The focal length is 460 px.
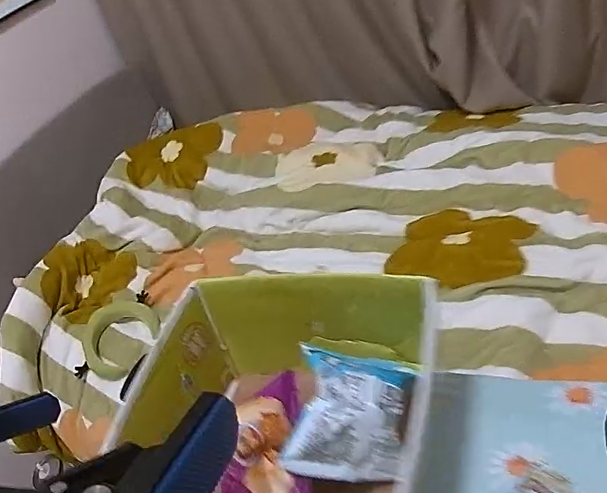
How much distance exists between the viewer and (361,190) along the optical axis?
995mm

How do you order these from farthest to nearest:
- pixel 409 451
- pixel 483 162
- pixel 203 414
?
pixel 483 162, pixel 409 451, pixel 203 414

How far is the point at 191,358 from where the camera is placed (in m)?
0.443

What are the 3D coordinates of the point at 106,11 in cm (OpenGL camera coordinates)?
(-75.6, 82.3, -139.8)

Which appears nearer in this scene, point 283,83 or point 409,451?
point 409,451

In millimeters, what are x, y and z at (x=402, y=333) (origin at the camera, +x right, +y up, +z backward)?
(88, -79, -406)

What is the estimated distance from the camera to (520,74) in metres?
1.080

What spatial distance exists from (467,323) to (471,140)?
20.07 inches

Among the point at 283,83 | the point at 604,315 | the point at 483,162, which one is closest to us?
the point at 604,315

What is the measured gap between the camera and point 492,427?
36.0 cm

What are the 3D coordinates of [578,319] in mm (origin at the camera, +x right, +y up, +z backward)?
(405, -109, -591)

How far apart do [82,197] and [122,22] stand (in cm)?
63.5

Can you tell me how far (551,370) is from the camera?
551 mm

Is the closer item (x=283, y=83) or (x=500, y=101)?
(x=500, y=101)

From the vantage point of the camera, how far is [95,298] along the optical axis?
1007 millimetres

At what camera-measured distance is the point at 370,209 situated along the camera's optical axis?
964 millimetres

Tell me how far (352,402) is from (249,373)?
0.179m

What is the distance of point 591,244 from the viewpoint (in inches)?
26.31

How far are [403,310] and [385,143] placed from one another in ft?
2.728

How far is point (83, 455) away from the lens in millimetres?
835

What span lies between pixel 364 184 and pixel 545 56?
23.78 inches

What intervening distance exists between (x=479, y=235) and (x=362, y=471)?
21.47 inches

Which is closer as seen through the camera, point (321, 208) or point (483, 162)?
point (483, 162)
